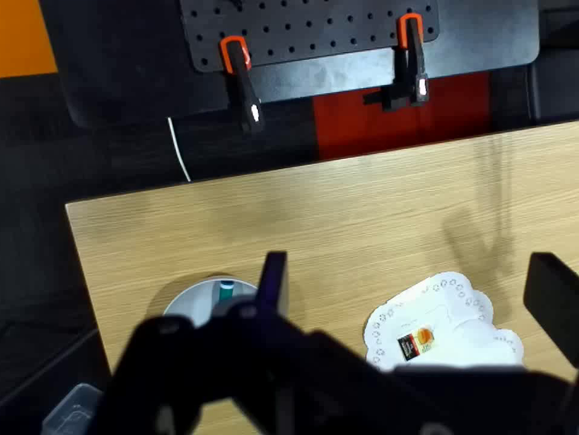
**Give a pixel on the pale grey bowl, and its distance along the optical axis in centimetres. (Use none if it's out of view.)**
[189, 302], 64.9 centimetres

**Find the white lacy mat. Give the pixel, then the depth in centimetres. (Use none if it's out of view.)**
[446, 302], 69.5 centimetres

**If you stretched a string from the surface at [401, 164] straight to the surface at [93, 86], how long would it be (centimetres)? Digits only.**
42.1

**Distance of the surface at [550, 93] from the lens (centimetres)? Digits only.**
111.7

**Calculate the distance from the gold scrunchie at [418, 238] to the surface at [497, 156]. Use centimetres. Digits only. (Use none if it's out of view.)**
none

